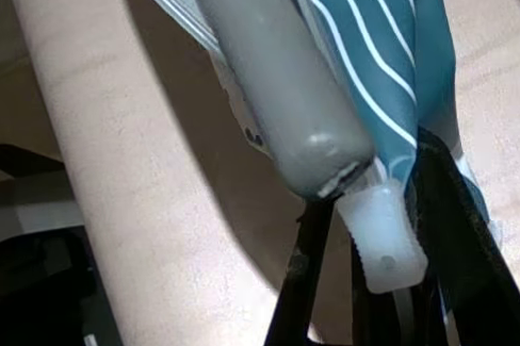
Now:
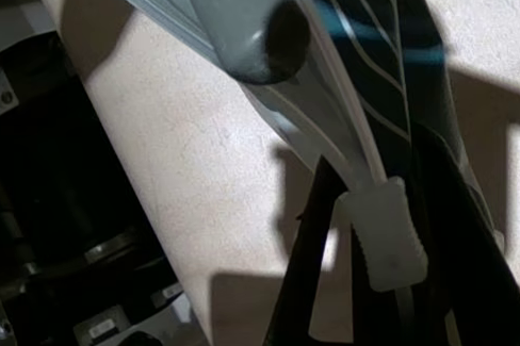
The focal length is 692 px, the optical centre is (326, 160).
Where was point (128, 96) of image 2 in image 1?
[124, 241]
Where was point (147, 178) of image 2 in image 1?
[129, 307]
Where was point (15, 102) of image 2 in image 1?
out of view
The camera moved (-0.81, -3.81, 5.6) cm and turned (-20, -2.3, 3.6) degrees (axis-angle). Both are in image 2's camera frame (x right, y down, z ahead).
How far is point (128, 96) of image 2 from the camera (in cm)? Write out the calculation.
In image 1: (124, 241)
Lens distortion: small
Corrected for the turn = (124, 241) rotated by (20, 2.3, -3.6) degrees = (149, 9)
Disparity in y = 9 − 96 = -87 px
Pixels from centre = 9 − 160 = -151 px
Depth = (focal length × move down − pixels from centre × move ahead) / disparity = (692 × (-3.81) − (-151) × 5.6) / (-87) = (-2636.52 − (-845.6)) / (-87) = -1790.92 / (-87) = 20.6 cm
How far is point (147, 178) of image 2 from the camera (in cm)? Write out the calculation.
In image 1: (129, 307)
Lens distortion: small
Corrected for the turn = (129, 307) rotated by (20, 2.3, -3.6) degrees = (163, 73)
Disparity in y = 73 − 178 = -105 px
Pixels from centre = 73 − 160 = -87 px
Depth = (focal length × move down − pixels from centre × move ahead) / disparity = (692 × (-3.81) − (-87) × 5.6) / (-105) = (-2636.52 − (-487.2)) / (-105) = -2149.32 / (-105) = 20.5 cm
